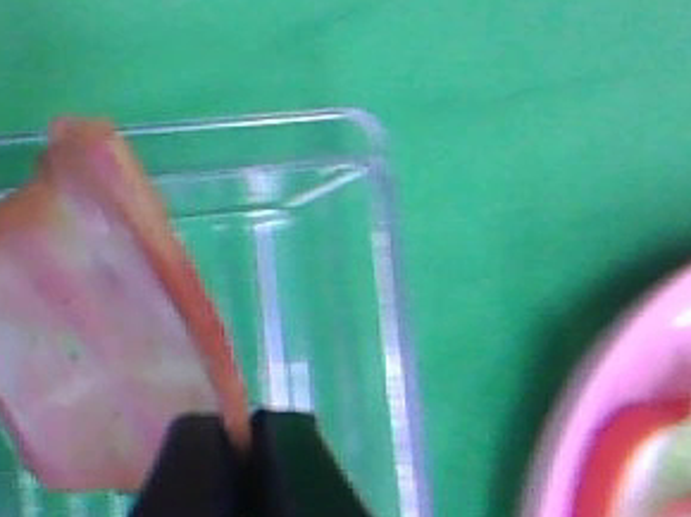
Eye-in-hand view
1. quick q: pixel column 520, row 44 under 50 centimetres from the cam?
Yep.
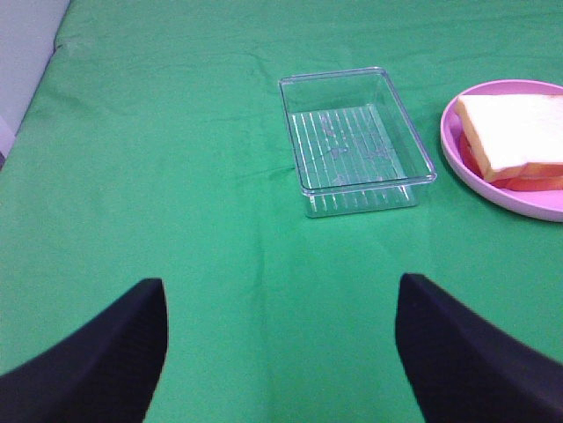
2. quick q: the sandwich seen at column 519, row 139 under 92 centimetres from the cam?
Yep.
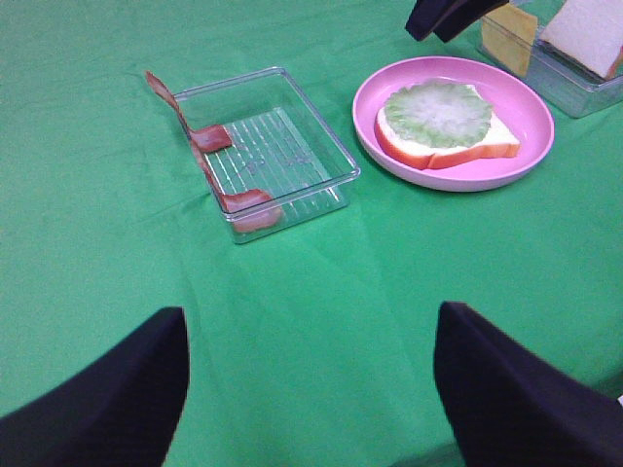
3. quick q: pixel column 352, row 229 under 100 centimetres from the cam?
Yep.
